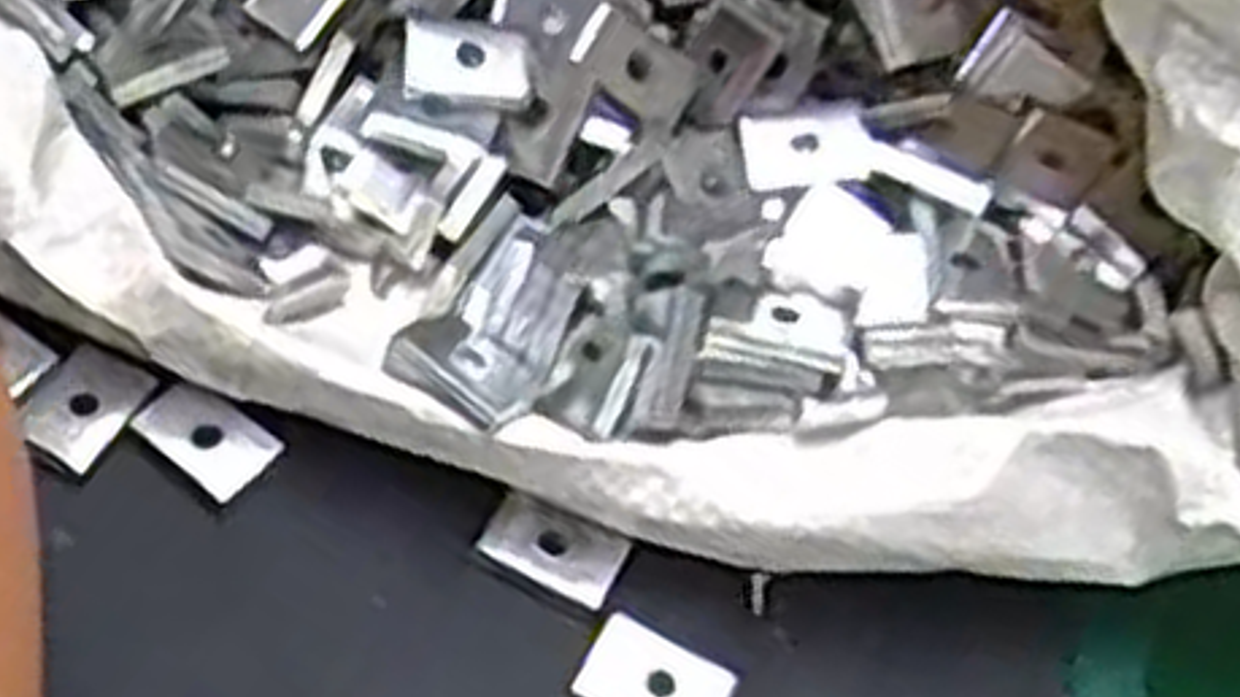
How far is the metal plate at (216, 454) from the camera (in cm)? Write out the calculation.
Endpoints: (156, 392), (257, 482)
Physical span: about 2.8 cm
Span in the image = sqrt((257 - 156)^2 + (482 - 392)^2) = 135 px
Focal length: about 1980 px
Distance from the camera = focal length * physical span / span in the image = 1980 * 2.8 / 135 = 41.1 cm
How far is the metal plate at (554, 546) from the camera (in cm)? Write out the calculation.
Endpoints: (488, 518), (617, 582)
Physical span: about 2.9 cm
Span in the image = sqrt((617 - 488)^2 + (582 - 518)^2) = 144 px
Distance from the camera = focal length * physical span / span in the image = 1980 * 2.9 / 144 = 39.9 cm
